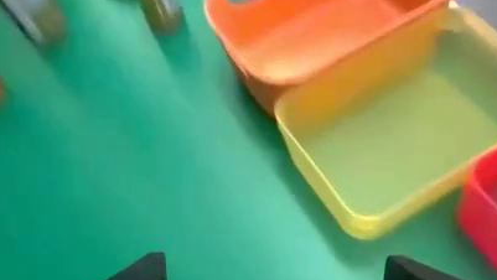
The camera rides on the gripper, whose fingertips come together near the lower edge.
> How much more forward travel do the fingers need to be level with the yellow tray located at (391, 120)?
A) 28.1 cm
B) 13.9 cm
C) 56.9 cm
A
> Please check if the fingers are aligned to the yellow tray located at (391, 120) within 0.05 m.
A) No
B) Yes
A
